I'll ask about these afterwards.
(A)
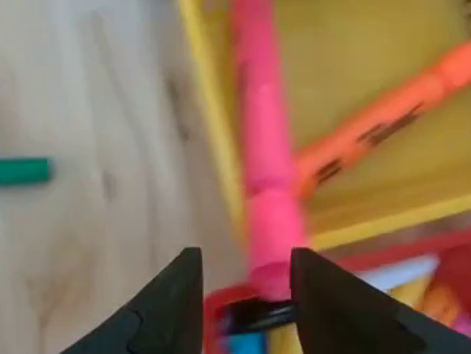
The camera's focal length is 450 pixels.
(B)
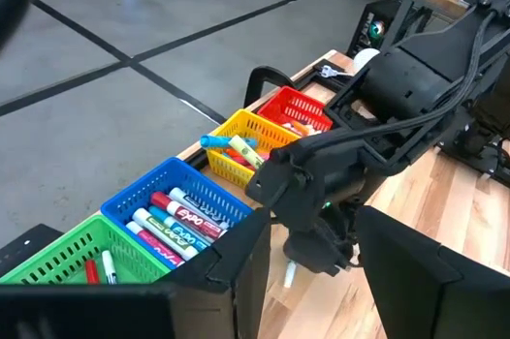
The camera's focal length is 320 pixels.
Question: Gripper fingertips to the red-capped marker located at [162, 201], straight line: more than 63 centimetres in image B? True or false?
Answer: false

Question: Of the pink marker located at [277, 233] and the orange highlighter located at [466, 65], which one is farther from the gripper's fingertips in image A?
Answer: orange highlighter

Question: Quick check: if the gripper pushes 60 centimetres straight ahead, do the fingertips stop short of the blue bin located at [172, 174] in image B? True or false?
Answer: false

